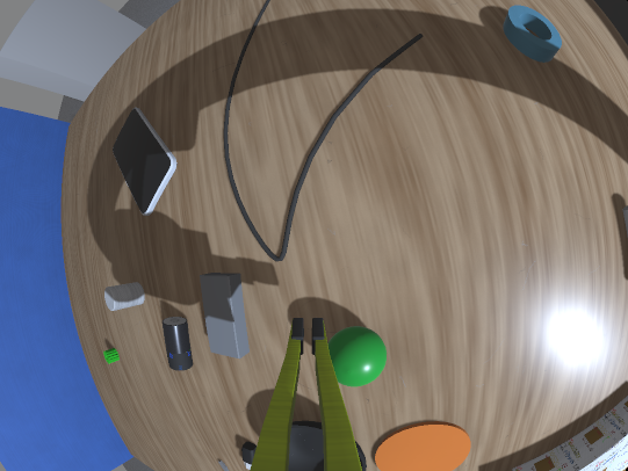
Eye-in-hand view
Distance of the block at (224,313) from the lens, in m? Approx. 0.178 meters.
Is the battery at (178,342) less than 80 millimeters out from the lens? Nope.
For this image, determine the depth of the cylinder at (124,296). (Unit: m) Approx. 0.211 meters.
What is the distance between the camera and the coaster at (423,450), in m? Approx. 0.139 meters.
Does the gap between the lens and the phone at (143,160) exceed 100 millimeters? Yep.
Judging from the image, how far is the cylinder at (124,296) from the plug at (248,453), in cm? Approx. 21.5 centimeters.
